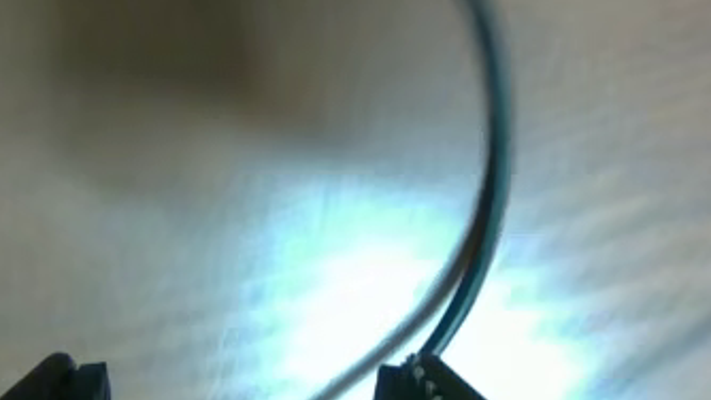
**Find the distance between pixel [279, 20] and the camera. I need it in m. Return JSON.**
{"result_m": 0.149}

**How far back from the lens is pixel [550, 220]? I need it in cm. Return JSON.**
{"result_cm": 16.8}

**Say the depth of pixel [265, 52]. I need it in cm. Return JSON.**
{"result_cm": 15.1}

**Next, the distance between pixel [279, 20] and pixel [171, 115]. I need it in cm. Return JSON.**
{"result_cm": 3.2}

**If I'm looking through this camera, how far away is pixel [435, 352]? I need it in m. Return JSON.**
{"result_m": 0.172}

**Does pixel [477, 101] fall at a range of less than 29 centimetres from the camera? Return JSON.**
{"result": true}

